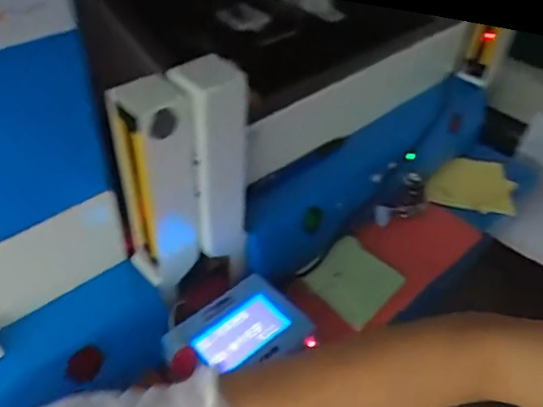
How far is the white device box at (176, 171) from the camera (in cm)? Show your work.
Endpoints: (192, 59), (232, 280)
Real span ≈ 16.4 cm
Span in the image = √((232 − 192)² + (280 − 59)²) = 225 px
Focal length ≈ 510 px
Depth = focal length × real span ÷ span in the image = 510 × 16.4 ÷ 225 = 37.2 cm
